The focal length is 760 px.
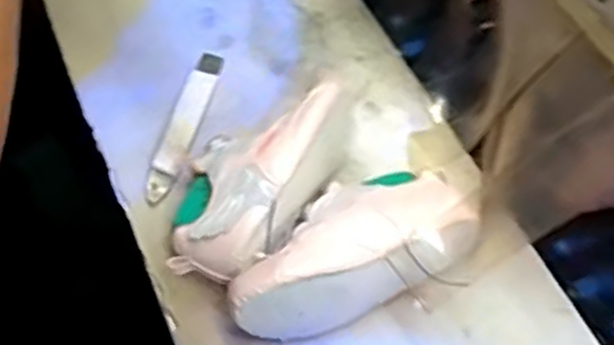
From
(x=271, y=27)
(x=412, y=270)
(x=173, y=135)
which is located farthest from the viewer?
(x=271, y=27)

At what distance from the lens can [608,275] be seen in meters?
0.693

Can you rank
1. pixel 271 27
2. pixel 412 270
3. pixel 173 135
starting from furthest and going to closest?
pixel 271 27 > pixel 173 135 > pixel 412 270

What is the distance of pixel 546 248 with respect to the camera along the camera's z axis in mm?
704

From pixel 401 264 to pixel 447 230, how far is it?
0.048 m

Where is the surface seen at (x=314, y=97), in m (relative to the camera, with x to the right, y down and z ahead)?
(0.004, -0.061, 0.616)

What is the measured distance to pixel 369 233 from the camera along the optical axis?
572 mm

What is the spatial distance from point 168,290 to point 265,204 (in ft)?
0.376

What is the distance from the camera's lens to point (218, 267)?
0.568 metres

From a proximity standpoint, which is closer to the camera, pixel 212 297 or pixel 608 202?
pixel 212 297

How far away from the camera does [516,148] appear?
1.837ft

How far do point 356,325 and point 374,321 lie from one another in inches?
0.55

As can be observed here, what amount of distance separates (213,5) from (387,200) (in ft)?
0.965

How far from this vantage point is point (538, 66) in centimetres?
54.9

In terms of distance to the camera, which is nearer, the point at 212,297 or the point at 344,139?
the point at 212,297

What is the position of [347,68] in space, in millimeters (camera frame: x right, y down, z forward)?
(36, -101, 737)

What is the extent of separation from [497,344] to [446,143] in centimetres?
18.0

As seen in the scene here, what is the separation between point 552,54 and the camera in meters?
0.540

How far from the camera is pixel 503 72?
0.590 meters

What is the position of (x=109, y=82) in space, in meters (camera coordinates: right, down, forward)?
(-0.188, -0.086, 0.699)

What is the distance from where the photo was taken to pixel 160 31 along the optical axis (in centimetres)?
73.0

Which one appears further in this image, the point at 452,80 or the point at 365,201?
the point at 452,80

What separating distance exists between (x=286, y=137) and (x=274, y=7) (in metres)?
0.220
